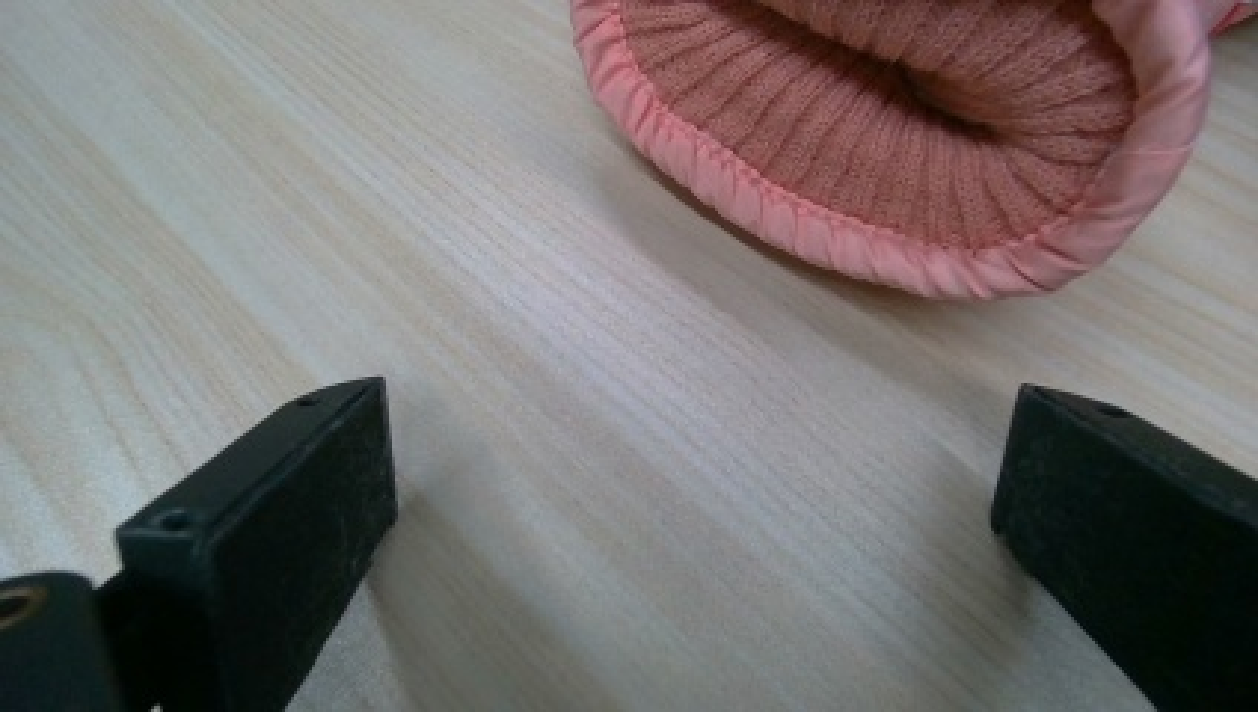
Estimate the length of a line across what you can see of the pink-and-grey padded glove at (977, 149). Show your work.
True size: about 7.8 cm
Edge pixels: (639, 149), (1191, 149)
Apparent size = 1191 - 639 = 552 px
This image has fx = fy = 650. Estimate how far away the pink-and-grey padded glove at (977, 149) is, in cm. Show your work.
Depth = focal length * true size / apparent size = 650 * 7.8 / 552 = 9.2 cm
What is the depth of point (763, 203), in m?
0.11
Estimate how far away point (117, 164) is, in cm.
13.2
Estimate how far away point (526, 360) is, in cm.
11.1
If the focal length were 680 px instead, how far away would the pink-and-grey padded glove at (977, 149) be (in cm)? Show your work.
Depth = focal length * true size / apparent size = 680 * 7.8 / 552 = 9.6 cm
